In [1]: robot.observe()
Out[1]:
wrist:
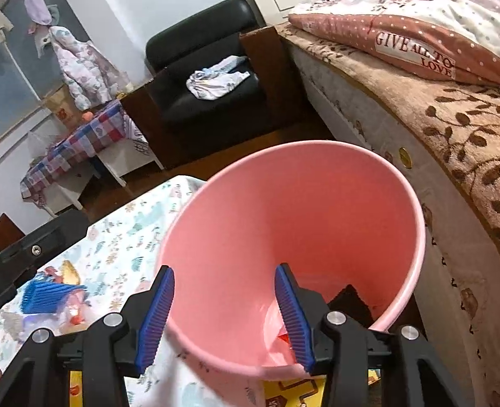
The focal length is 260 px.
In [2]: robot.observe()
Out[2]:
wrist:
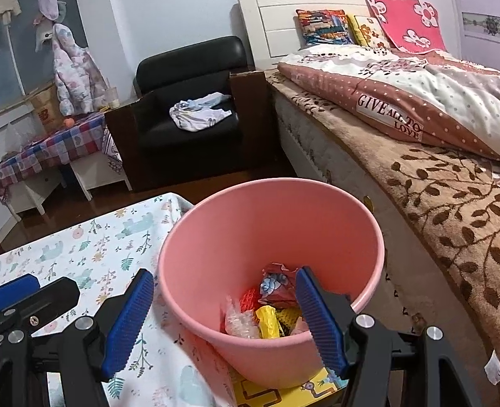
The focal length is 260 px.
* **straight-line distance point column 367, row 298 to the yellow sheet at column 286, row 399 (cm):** 24.7
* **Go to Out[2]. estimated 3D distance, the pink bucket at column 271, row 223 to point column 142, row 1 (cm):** 205.4
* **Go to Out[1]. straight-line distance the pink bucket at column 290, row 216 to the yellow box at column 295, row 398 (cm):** 25.4
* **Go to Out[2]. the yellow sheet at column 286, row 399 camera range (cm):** 29.3
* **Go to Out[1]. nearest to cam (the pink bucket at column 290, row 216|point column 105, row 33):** pink bucket at column 290, row 216
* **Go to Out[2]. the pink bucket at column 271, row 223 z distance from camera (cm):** 35.6
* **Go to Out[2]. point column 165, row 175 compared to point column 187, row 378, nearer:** point column 187, row 378
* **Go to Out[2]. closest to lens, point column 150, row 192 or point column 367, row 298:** point column 367, row 298
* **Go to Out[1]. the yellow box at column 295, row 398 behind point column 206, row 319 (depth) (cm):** 5.8
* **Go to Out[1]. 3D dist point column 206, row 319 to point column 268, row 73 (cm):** 118.2
